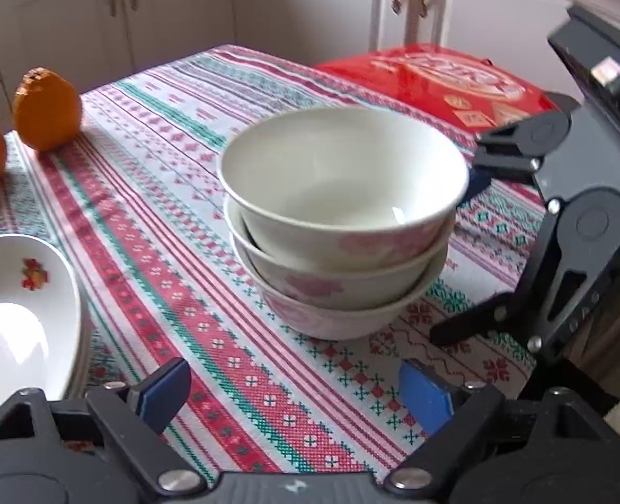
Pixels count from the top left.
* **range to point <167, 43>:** 100.7 cm.
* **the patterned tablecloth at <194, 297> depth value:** 23.0 cm.
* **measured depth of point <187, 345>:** 20.6 cm.
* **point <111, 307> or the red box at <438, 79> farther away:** The red box at <438, 79>.
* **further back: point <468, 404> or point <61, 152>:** Point <61, 152>.
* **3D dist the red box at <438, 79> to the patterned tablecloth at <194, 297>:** 48.3 cm.
